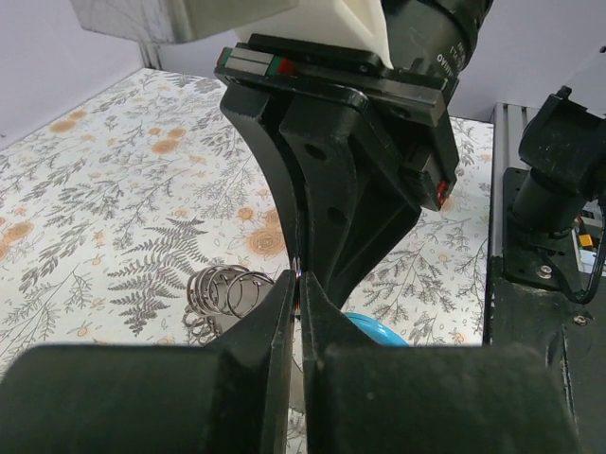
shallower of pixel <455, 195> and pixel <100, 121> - Pixel <455, 195>.
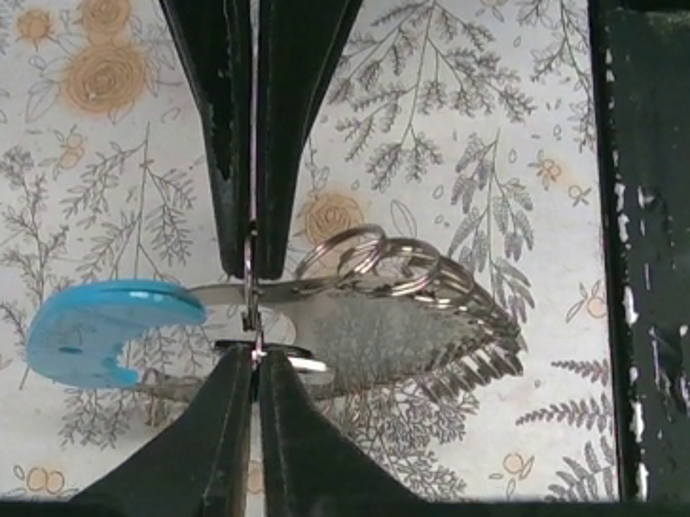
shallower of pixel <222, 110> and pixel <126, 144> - Pixel <222, 110>.
